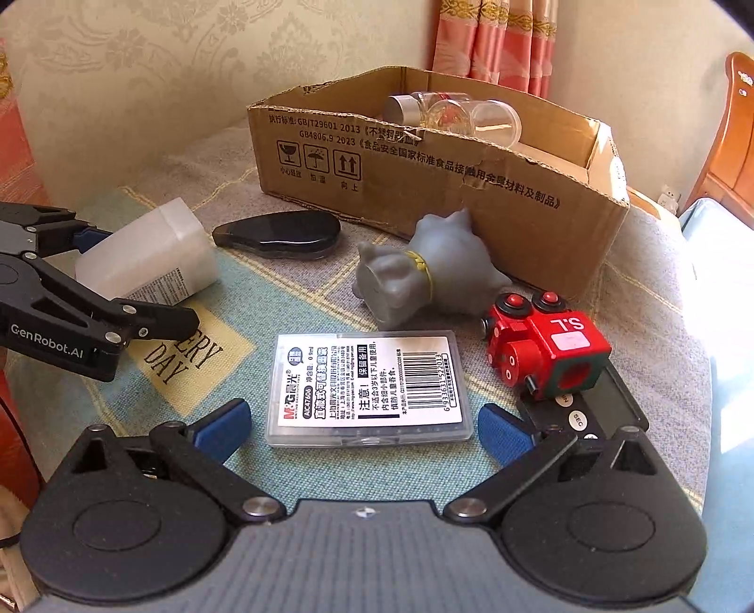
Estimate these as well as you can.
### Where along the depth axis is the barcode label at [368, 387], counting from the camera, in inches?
Roughly 6.0 in.

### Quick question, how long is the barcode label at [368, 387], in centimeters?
Approximately 8.0 cm.

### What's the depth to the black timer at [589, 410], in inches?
It's 5.6 in away.

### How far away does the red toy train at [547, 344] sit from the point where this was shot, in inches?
It's roughly 5.3 in from the lens.

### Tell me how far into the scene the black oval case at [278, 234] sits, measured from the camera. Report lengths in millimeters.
215 mm or so.

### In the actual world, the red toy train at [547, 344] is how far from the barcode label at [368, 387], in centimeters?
About 8.0 cm, straight-line.

